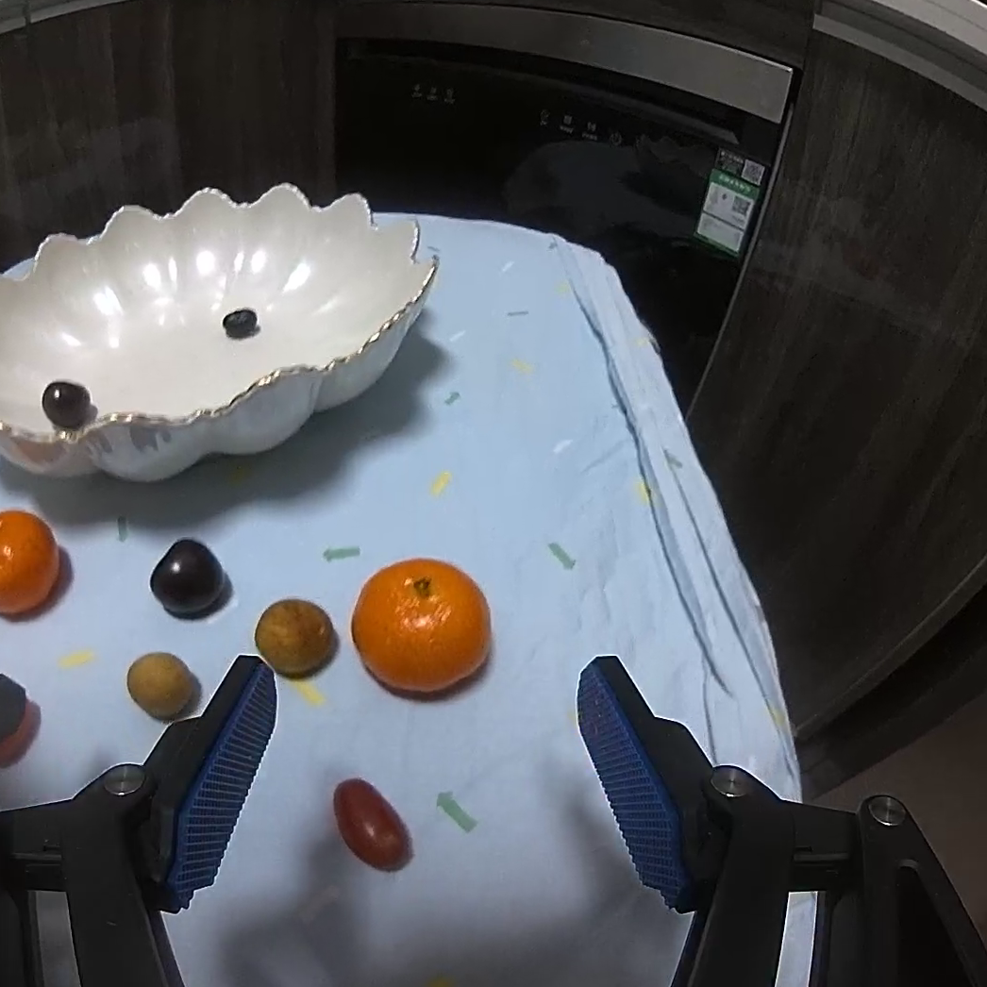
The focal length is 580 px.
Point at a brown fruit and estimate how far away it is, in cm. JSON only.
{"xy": [296, 637], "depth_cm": 18.4}
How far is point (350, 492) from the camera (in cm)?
25.7
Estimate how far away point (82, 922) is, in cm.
4.5
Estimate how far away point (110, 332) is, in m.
0.34
